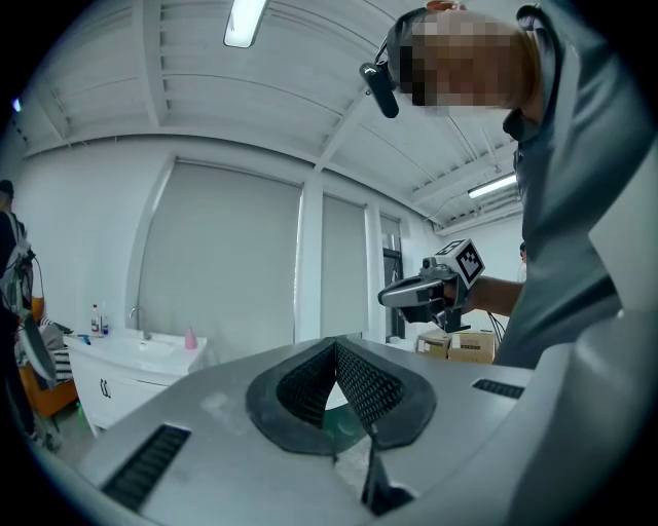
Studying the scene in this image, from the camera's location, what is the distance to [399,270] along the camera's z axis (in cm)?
259.4

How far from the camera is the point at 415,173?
190.0 centimetres

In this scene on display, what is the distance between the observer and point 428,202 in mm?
2498

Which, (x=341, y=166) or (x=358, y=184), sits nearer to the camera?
(x=341, y=166)

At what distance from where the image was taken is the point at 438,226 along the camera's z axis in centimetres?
305.0

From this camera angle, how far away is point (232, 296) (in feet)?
4.271

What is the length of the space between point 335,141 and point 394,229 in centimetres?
179.8

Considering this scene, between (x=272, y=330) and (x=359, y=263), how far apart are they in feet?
4.386

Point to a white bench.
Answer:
(135, 360)

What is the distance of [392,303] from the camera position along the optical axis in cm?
23.2

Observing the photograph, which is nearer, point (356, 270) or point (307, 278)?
point (307, 278)

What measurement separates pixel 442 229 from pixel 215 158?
409.1 cm

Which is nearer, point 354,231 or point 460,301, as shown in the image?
point 460,301

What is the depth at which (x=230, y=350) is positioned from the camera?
1191 millimetres

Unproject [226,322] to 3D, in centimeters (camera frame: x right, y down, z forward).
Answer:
(-95.4, 53.7, 122.9)

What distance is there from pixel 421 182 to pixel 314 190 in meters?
1.703

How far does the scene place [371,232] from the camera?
7.029 feet

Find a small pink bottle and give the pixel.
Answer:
(189, 338)

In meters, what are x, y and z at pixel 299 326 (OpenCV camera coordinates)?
(-0.296, 0.605, 1.431)
